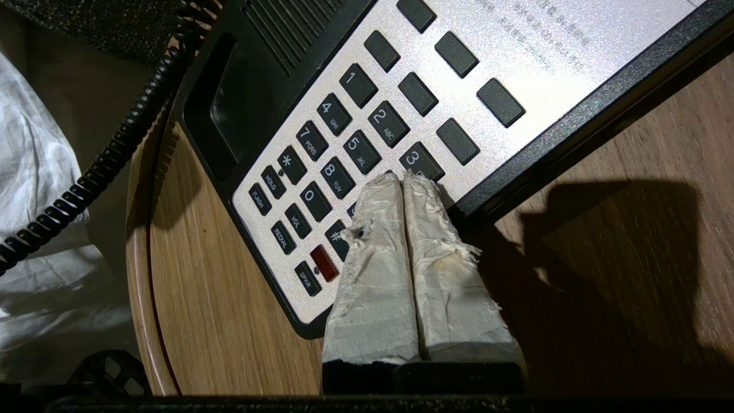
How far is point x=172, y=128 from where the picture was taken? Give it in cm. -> Roughly 25.2 cm.
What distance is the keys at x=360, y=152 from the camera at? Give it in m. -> Around 0.139 m.
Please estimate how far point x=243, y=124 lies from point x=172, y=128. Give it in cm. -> Looks like 9.7 cm.
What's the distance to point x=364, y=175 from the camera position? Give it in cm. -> 14.0 cm.
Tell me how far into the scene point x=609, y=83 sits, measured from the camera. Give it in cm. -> Point x=609, y=83 sits about 9.8 cm away.
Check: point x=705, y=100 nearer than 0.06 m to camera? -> no
